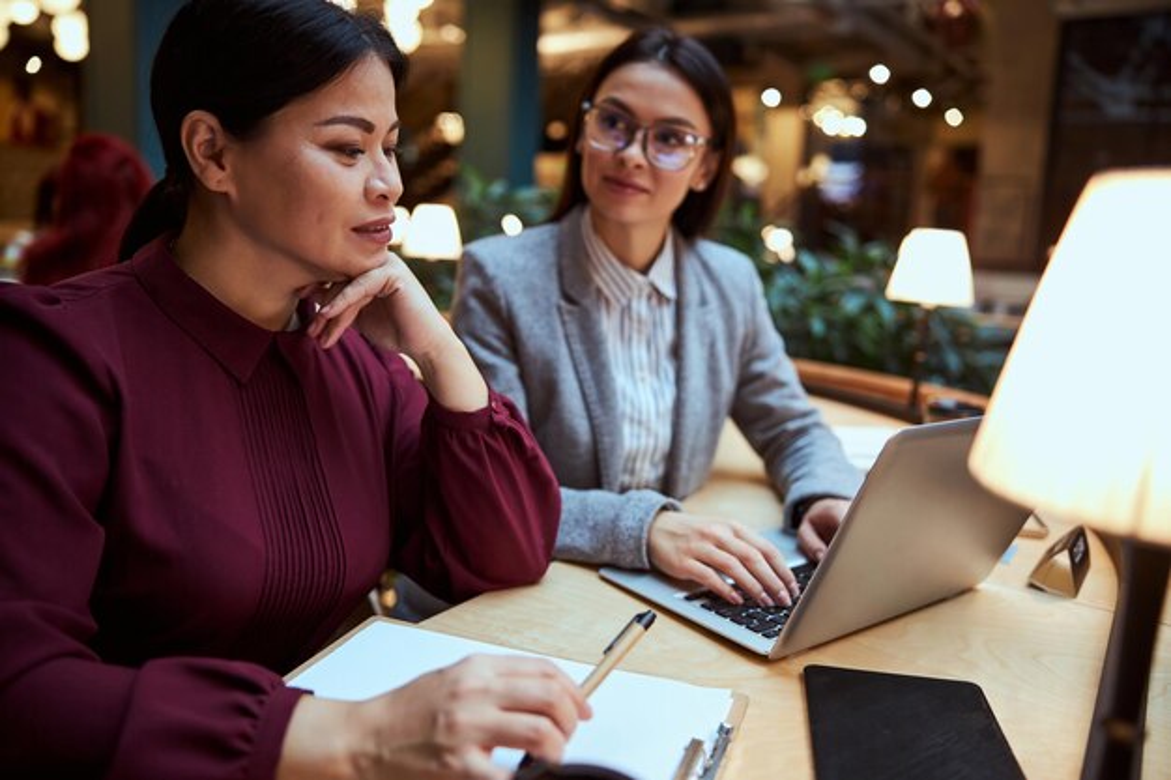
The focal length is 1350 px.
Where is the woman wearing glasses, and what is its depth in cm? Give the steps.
Position in the image: (651, 337)
Edge pixels: (607, 57), (702, 584)
Apparent size = sqrt((702 - 607)**2 + (584 - 57)**2) = 535 px
Real size ~ 68.1 cm
Depth = focal length * real size / apparent size = 1350 * 68.1 / 535 = 171.8 cm
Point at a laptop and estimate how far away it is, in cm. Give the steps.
Position in the image: (870, 548)
Edge pixels: (698, 623), (994, 496)
Apparent size = sqrt((994 - 698)**2 + (623 - 496)**2) = 322 px
Real size ~ 29.8 cm
Depth = focal length * real size / apparent size = 1350 * 29.8 / 322 = 124.9 cm
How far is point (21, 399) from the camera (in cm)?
109.0
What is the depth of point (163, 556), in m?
1.157
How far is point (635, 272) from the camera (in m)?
1.753
